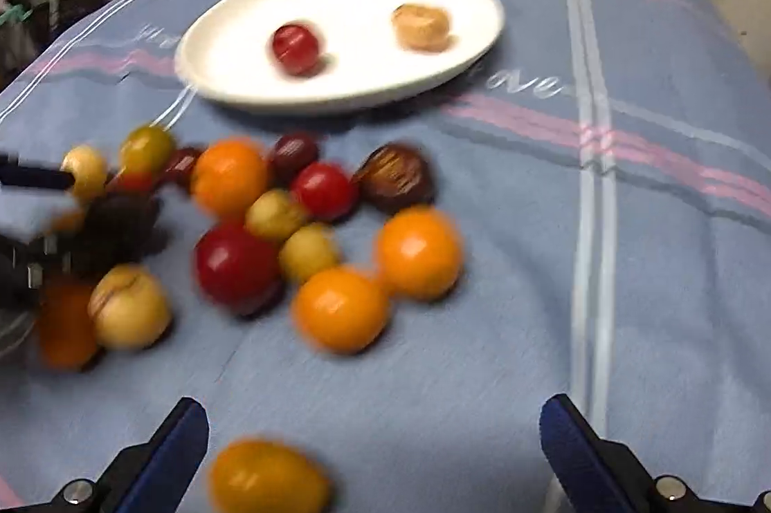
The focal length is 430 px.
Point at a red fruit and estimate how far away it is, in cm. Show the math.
Location: (323, 188)
Edge pixels: (304, 169), (348, 213)
Size in pixels = √((348 − 304)² + (213 − 169)²) = 62 px
Real size ≈ 3.1 cm
Distance = focal length × real size ÷ size in pixels = 430 × 3.1 ÷ 62 = 21.5 cm
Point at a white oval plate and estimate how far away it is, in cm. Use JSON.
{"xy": [223, 57], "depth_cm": 30.2}
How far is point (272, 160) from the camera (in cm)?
21.5
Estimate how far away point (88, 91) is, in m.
0.32
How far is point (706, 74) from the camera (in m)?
0.26
